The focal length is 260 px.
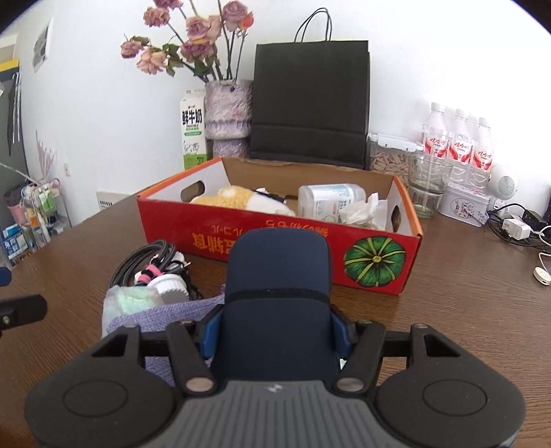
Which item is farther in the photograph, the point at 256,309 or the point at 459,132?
the point at 459,132

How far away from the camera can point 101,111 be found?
813 millimetres

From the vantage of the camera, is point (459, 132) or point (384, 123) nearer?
point (459, 132)

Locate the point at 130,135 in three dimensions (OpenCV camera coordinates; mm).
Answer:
(-576, -444, 817)

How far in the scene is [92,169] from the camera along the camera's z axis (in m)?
1.001

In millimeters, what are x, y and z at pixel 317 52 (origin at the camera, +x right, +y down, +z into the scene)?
(83, -396, 402)

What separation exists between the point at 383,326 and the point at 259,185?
1.370ft

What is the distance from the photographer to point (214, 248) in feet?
0.938

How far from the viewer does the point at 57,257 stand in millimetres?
294

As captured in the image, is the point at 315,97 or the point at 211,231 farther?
the point at 315,97

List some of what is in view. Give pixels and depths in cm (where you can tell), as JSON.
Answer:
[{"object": "yellow-and-white plush toy", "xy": [238, 199], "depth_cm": 31.9}, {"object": "dark navy case", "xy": [279, 276], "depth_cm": 13.0}, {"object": "red cardboard box", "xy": [258, 222]}, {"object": "white plastic bottle", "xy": [327, 199], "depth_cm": 31.1}]

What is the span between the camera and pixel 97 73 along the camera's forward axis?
71.9 centimetres

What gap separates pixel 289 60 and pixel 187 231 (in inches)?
16.70

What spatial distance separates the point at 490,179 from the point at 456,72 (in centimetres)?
26.2

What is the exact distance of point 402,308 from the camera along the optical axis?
0.227m

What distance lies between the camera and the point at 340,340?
0.100 meters

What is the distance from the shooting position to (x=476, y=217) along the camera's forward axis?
392 mm

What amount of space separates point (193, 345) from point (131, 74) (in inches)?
41.43
